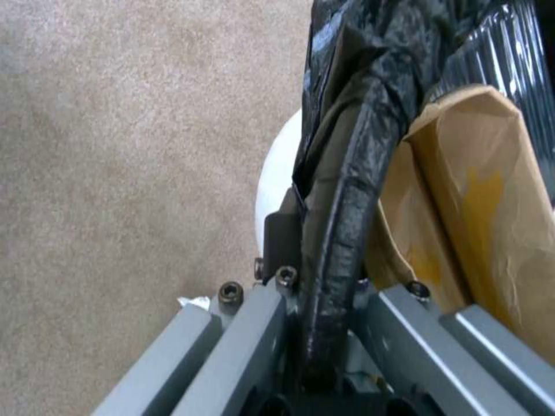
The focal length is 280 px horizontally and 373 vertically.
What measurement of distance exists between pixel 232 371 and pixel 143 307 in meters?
0.395

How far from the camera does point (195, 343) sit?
0.239ft

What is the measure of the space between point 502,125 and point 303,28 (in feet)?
2.194

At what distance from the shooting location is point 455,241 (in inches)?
5.54

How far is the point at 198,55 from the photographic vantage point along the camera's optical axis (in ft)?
1.830

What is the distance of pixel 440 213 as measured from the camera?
5.76 inches

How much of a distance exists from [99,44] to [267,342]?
0.559 m

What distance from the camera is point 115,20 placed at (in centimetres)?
50.5

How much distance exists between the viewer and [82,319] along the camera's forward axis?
1.218 feet

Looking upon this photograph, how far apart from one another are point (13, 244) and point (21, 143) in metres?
0.111

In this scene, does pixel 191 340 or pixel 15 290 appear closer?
pixel 191 340

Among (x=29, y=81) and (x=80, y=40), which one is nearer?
(x=29, y=81)

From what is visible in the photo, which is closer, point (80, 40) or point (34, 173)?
point (34, 173)

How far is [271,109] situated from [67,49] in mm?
361

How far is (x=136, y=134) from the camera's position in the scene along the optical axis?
46.7 cm

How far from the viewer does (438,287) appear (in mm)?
146

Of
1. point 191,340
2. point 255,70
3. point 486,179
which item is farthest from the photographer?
point 255,70

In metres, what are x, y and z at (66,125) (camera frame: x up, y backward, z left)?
(0.092, -0.427, 0.321)

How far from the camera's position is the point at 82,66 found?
460 millimetres

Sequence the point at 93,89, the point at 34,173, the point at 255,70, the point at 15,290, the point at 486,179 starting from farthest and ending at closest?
the point at 255,70, the point at 93,89, the point at 34,173, the point at 15,290, the point at 486,179

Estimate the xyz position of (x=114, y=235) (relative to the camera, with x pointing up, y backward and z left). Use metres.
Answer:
(-0.033, -0.412, 0.239)

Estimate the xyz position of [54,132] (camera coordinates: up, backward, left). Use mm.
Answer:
(81, -417, 333)

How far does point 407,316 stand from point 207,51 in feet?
1.909
